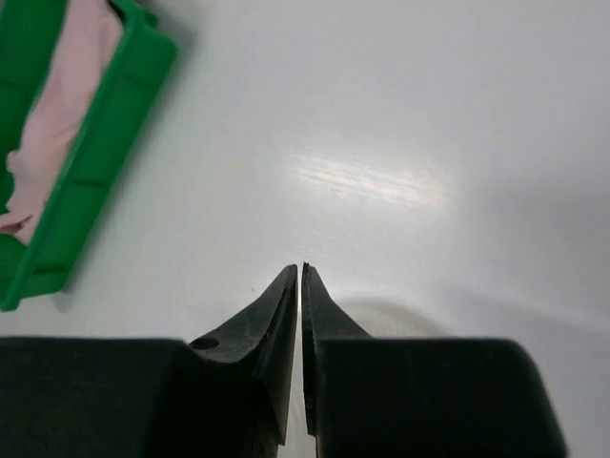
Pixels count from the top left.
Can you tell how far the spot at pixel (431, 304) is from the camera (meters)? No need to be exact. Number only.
0.25
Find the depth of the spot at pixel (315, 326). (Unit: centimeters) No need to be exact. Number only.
8
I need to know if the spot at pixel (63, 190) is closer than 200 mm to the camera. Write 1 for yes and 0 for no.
0
